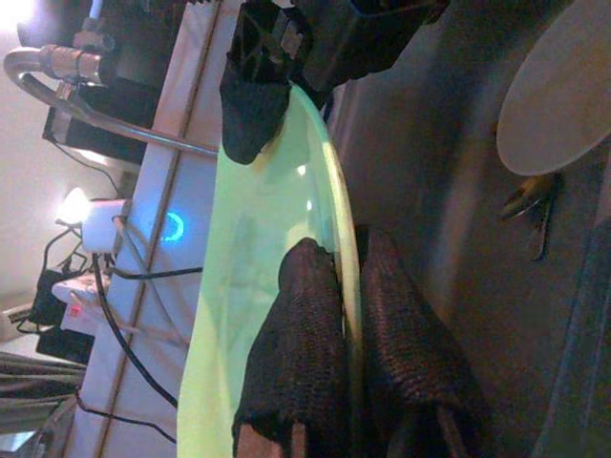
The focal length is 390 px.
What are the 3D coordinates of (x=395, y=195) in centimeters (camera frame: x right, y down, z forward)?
(11.7, -5.1, 50.7)

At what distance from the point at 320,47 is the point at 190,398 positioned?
19.9 cm

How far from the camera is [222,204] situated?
237 millimetres

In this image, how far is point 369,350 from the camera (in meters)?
0.07

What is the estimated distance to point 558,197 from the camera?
373 millimetres

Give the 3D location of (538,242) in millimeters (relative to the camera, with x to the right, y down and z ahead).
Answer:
(230, 8, 381)

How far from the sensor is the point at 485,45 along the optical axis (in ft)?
1.49

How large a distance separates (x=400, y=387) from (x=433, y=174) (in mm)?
490

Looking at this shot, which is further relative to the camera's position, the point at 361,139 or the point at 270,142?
the point at 361,139

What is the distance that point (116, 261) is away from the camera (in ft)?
1.63

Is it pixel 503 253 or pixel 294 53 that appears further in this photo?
pixel 503 253

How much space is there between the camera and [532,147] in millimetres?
370

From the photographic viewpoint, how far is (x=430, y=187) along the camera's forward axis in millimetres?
512

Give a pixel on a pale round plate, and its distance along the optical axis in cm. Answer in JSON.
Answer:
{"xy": [558, 91], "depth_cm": 38.3}

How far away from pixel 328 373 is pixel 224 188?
186 mm

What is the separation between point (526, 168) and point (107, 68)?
0.36 meters

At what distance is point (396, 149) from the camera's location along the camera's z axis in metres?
0.51

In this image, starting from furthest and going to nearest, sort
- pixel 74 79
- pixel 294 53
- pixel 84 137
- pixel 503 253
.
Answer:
1. pixel 84 137
2. pixel 503 253
3. pixel 74 79
4. pixel 294 53
